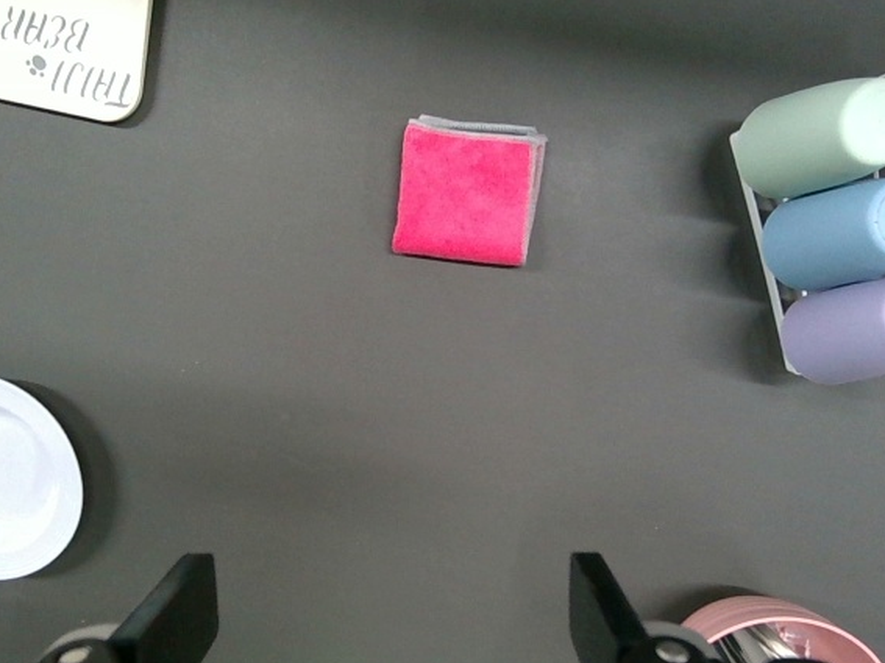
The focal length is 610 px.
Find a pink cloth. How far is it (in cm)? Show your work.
Pixel: (470, 175)
Opposite edges: (461, 259), (476, 124)
Size in the image = sqrt((476 - 461)**2 + (259 - 124)**2) = 136 px
True size ~ 12.0 cm
Depth = focal length * true size / size in the image = 610 * 12.0 / 136 = 53.8 cm
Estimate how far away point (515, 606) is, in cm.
61.2
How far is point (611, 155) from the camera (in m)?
0.532
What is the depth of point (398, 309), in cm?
57.2
